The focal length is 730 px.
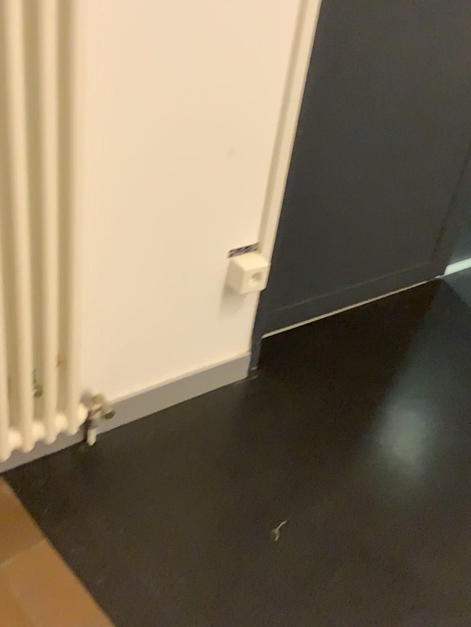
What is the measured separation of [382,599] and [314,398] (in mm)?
561

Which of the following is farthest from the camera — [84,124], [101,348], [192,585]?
[101,348]

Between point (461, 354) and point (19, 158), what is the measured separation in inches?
56.7

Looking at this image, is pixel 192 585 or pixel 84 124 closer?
pixel 84 124

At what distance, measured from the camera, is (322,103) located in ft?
5.41

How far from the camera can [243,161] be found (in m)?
1.46

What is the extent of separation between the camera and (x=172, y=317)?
5.26ft

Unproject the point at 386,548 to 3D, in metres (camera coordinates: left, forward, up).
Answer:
(-0.31, 1.49, -0.48)

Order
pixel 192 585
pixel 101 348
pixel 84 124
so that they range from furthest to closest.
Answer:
1. pixel 101 348
2. pixel 192 585
3. pixel 84 124

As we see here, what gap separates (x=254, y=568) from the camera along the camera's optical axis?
141cm

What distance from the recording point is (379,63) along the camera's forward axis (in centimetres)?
169

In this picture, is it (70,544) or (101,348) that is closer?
(70,544)

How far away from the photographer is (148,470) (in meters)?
1.57

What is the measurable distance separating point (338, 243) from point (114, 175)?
859 millimetres

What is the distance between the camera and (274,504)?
1.54 m

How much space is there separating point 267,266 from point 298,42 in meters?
0.51

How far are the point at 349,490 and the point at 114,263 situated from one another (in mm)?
713

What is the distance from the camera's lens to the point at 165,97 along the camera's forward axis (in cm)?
127

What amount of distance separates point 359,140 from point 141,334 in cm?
74

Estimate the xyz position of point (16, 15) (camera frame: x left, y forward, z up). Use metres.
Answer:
(0.30, 0.97, 0.40)

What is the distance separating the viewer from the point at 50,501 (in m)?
1.47

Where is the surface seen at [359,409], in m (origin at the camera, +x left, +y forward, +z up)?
(-0.31, 1.83, -0.24)
